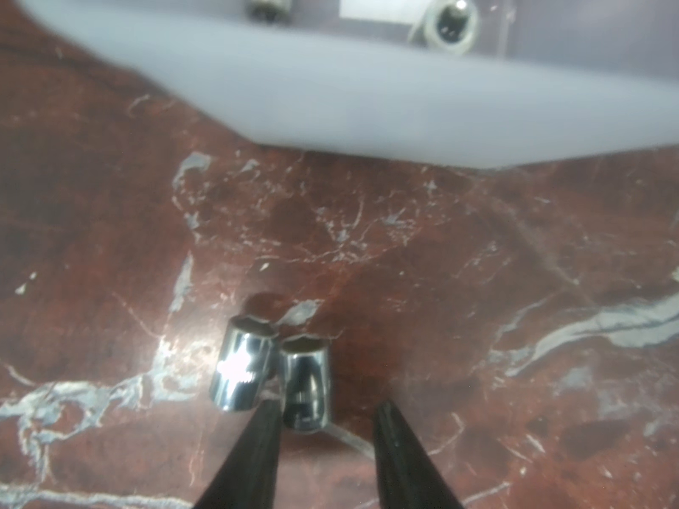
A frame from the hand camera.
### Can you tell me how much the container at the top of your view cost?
I can't tell what it cost from a photo.

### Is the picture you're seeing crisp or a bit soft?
It's a bit soft and hazy, with fine details looking slightly blurred.

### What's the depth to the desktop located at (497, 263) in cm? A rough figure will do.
approx. 11 cm

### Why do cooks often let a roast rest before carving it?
Resting helps the meat hold on to its juices, so less runs out when it's cut.

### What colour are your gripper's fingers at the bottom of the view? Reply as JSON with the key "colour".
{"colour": "black"}

